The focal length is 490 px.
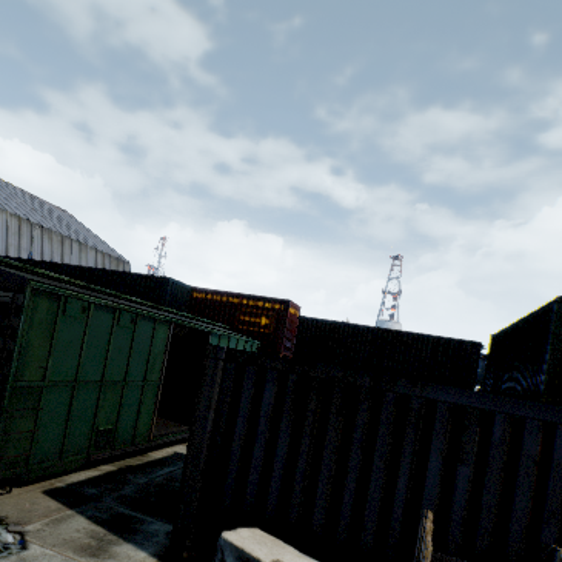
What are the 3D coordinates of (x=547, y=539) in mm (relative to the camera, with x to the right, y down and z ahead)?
(2785, 2770, 5335)

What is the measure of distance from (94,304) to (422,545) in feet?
23.4

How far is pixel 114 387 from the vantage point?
10.1 metres

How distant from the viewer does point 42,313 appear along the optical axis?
25.6 ft

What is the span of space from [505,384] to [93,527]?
56.6 feet

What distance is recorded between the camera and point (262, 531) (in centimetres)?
577

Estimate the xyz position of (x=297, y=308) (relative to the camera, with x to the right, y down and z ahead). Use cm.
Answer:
(79, 169, 2720)

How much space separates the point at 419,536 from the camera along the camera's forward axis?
497cm

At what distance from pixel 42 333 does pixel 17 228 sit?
40111 millimetres

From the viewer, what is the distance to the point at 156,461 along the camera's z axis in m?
11.3

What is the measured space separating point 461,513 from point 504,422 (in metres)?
1.12

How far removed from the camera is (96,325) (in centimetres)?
927

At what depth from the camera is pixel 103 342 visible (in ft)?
31.4

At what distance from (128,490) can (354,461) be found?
16.6ft

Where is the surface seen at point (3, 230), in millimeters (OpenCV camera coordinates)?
(-24083, -4245, 40718)

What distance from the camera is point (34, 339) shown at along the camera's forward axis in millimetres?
7691

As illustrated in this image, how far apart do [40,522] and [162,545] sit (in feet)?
5.95

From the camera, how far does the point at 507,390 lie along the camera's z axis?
63.4 ft
